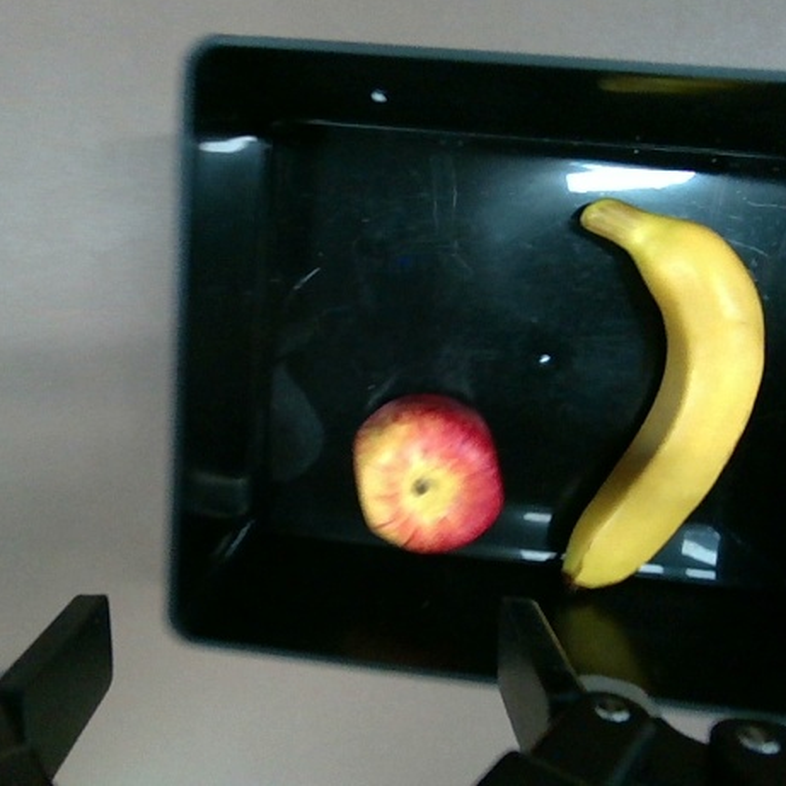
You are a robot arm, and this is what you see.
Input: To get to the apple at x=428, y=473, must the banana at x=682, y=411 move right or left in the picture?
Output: left
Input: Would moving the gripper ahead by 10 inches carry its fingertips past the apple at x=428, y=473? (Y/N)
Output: Y
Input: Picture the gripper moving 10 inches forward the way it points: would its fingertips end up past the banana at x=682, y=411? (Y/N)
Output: Y
